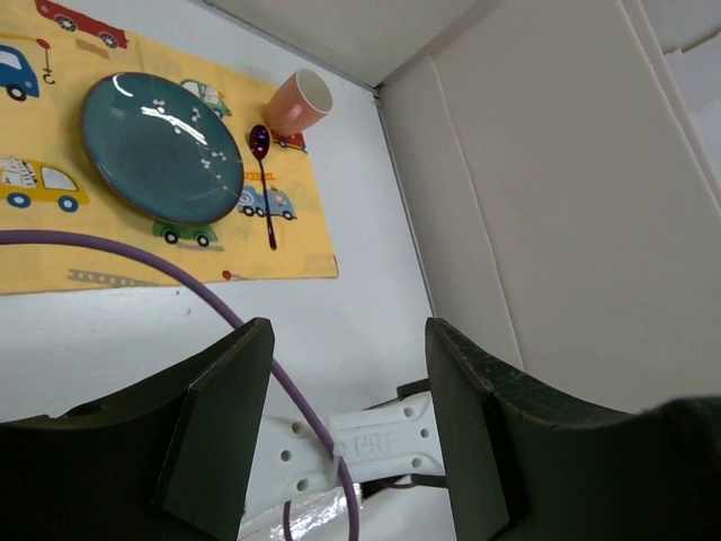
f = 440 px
The surface at (45,370) is it farther from camera than the surface at (655,167)? Answer yes or no.
No
How far is the surface at (479,446) from me, looking through this camera, in mm?
About 83 mm
Looking at this photo, what's the depth of the surface at (581,25), in mm?
About 819 mm
Which has the larger depth value, the surface at (245,454) or the surface at (320,27)?
The surface at (320,27)
How far back from the lens is the surface at (628,41), in mm?
About 771 mm
How far apart, point to point, are the surface at (581,25) and the surface at (628,41), in mm?
About 93 mm
Between the surface at (45,370) and the surface at (655,167), what's the distance, in mm?
About 909 mm
